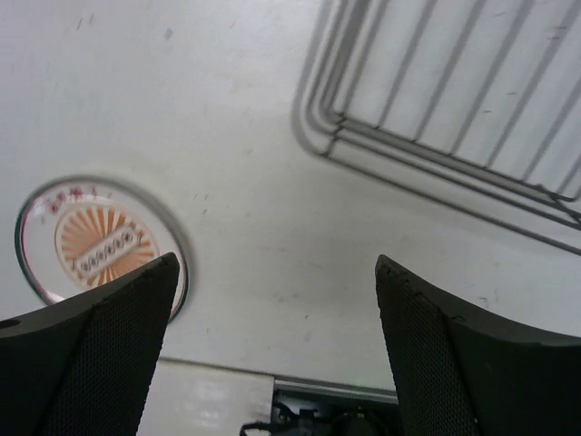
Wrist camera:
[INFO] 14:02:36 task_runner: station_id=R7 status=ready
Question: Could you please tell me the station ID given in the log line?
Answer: The station ID is R7.

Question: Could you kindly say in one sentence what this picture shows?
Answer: The picture shows a gripper's view of a light surface with a round, orange-patterned item on one side and a metal wire rack on the other.

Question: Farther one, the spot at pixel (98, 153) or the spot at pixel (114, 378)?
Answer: The spot at pixel (98, 153)

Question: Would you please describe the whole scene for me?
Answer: Two dark gripper fingers reach in from the bottom corners over a pale, speckled surface. A round white item with a dark rim and an orange sunburst design lies on the left, and part of a metal wire rack is at the upper right. Below the edge of the surface, a dark gap shows some black parts.

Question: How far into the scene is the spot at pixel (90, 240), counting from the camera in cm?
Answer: ~35.9 cm

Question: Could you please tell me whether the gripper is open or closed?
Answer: The gripper is open, with a wide gap between its two dark fingers.

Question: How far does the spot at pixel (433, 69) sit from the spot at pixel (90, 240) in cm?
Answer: ~35.3 cm

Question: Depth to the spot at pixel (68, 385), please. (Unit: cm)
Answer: ~7.6 cm

